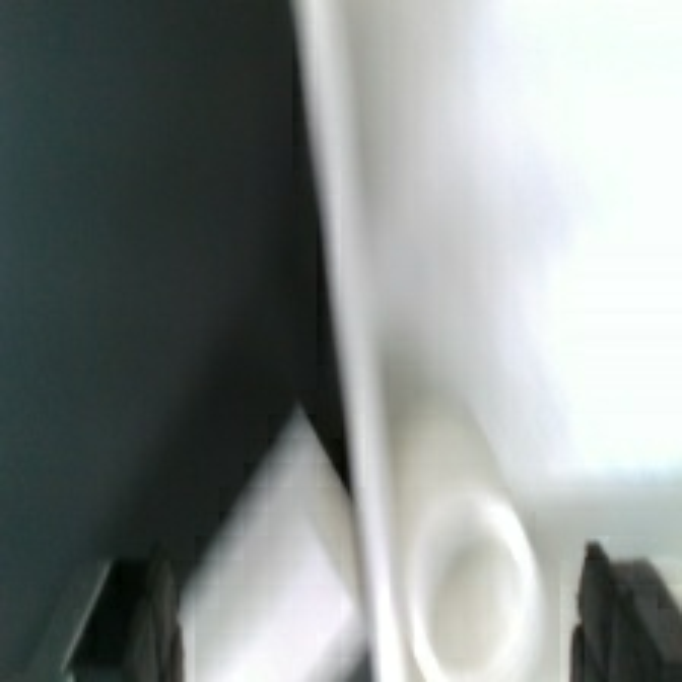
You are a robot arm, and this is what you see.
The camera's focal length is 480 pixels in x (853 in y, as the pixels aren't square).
What is the depth value of pixel (x=86, y=369)?
a) 5.6 in
b) 2.6 in
=> a
What is the depth value of pixel (x=293, y=497)?
a) 2.6 in
b) 5.4 in
c) 0.6 in
d) 1.3 in
=> b
Pixel (x=7, y=65) is how far from the camera?
a) 4.9 in
b) 2.7 in
c) 9.0 in
=> a
